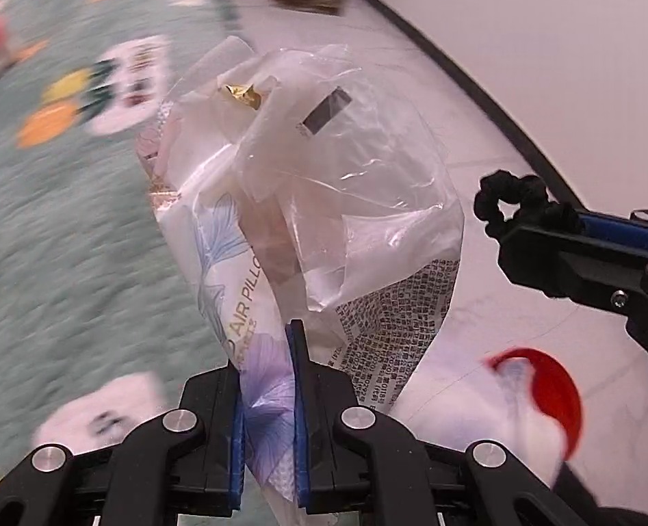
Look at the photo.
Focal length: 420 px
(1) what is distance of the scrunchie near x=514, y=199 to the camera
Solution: approx. 12.3 cm
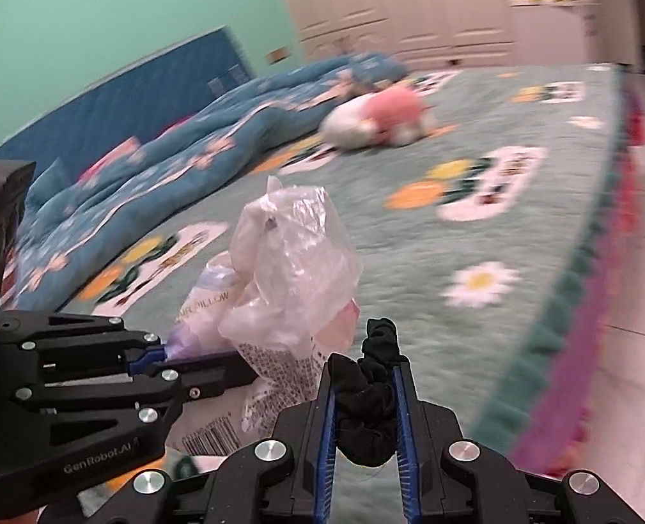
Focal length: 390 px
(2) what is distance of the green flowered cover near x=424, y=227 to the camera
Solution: approx. 53.3 cm
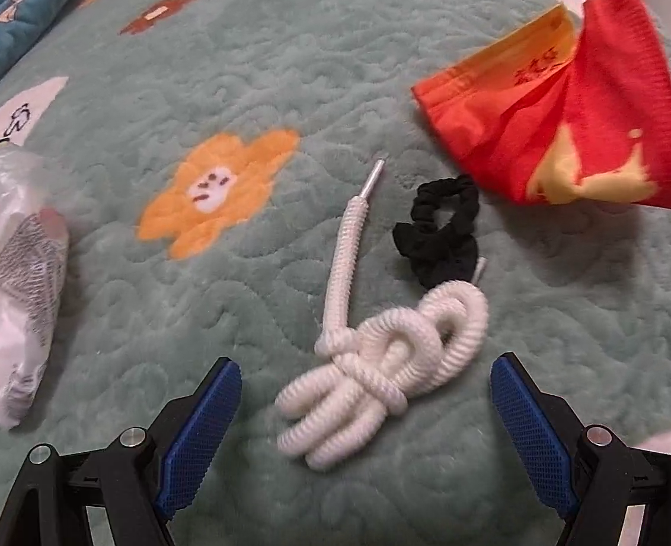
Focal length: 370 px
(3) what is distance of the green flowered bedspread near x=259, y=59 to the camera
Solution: approx. 19.7 cm
